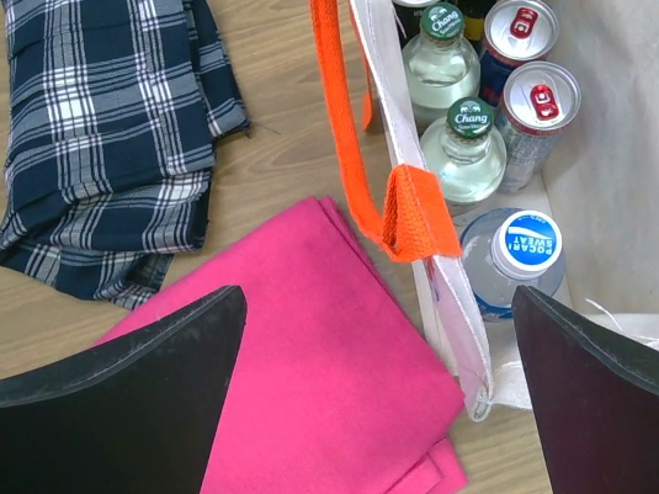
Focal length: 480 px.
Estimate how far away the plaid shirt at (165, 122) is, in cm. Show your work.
Physical span ≈ 21.4 cm
Endpoints: (11, 122), (248, 122)
Span in the image = 248 − 11 = 237 px
Distance = focal length × physical span ÷ span in the image = 480 × 21.4 ÷ 237 = 43.3 cm
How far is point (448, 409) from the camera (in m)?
0.387
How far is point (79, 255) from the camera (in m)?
0.419
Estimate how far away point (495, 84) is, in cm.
36.2
